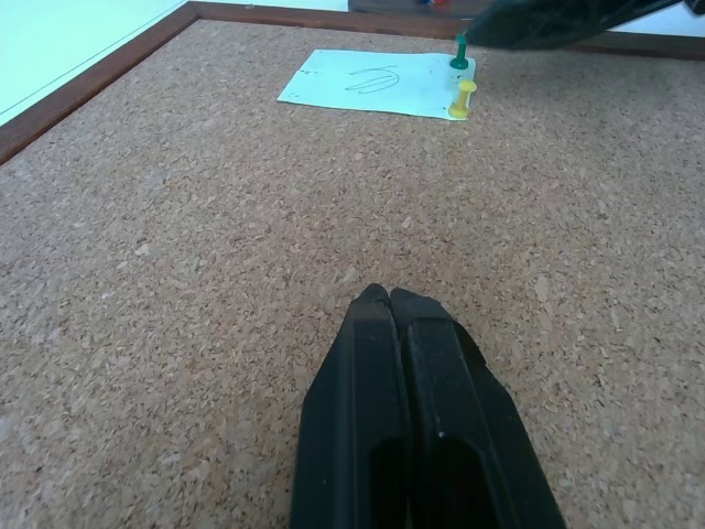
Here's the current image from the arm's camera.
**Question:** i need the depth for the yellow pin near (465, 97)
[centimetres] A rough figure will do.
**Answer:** 16 centimetres

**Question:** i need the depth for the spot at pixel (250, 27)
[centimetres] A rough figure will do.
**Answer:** 23 centimetres

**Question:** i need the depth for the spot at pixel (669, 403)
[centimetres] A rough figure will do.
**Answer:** 9 centimetres

